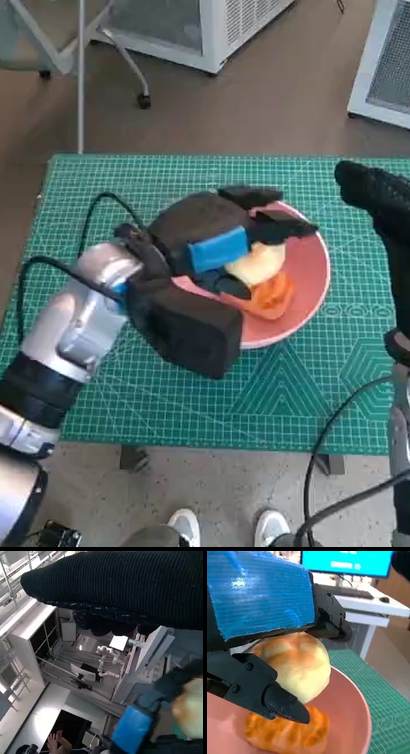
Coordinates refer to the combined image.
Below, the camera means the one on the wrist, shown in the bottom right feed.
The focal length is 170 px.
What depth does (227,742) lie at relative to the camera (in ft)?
0.600

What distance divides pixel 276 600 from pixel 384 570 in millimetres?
1174

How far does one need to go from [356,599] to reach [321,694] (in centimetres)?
86.7

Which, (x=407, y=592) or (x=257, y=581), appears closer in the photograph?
(x=257, y=581)

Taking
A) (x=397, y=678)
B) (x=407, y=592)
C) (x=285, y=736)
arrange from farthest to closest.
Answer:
(x=407, y=592) > (x=397, y=678) > (x=285, y=736)

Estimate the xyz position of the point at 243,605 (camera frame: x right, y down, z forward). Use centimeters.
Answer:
(-2.4, -1.8, 6.3)

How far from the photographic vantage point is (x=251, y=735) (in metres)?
0.188

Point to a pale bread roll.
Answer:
[298, 663]

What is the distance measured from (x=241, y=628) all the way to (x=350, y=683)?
0.184 m

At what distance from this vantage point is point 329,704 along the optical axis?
242mm

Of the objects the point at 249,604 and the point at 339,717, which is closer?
the point at 249,604

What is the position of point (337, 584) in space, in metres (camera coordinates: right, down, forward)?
(0.197, -0.463, 1.116)

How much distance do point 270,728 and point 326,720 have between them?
67 mm

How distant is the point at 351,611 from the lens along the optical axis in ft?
3.208

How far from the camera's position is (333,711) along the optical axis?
9.15 inches

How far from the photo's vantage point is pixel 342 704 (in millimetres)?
224

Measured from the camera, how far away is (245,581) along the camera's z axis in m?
0.062

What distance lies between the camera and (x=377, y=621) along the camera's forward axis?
0.988 m
